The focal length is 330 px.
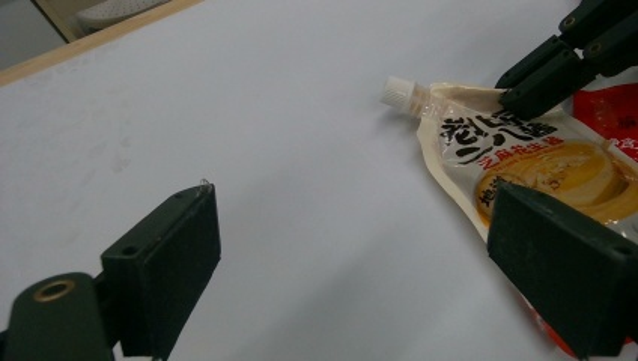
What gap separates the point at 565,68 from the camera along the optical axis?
0.226 m

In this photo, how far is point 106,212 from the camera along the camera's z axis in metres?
0.197

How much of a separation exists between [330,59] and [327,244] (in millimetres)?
241

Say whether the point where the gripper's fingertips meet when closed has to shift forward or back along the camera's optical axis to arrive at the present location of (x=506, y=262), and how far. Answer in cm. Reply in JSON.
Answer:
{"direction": "back", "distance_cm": 2.4}

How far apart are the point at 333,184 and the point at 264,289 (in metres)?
0.110

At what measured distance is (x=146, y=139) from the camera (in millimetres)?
264

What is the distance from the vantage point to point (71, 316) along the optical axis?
0.053 m

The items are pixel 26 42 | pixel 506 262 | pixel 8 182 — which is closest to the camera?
pixel 506 262

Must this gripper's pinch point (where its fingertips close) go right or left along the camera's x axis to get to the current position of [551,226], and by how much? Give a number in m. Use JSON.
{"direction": "right", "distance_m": 0.044}

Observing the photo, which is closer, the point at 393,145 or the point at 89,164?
the point at 89,164

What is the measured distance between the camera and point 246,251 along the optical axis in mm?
194

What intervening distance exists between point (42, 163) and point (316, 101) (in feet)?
0.777

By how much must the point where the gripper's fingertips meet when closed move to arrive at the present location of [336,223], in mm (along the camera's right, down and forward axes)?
(2, 22, 113)

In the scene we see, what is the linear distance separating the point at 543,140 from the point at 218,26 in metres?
0.401

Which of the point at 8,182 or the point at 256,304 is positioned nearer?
the point at 256,304

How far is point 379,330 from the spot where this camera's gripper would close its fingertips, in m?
0.092

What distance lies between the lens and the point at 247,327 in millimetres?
159

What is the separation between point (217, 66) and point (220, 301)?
306 millimetres

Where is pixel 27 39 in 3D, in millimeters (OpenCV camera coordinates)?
(-933, -452, 1040)

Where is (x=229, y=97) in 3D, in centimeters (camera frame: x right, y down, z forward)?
(-9.5, -8.9, 34.5)

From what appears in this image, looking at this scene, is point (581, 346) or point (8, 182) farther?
point (8, 182)

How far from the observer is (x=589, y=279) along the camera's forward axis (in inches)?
2.58

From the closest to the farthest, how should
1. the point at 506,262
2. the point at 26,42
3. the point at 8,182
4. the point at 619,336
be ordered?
1. the point at 619,336
2. the point at 506,262
3. the point at 8,182
4. the point at 26,42

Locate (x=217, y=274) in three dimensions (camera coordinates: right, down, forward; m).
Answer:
(-0.056, 0.051, 0.178)

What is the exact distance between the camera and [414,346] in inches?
6.53

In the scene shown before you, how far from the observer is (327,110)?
1.110 ft

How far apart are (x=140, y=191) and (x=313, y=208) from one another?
0.385 ft
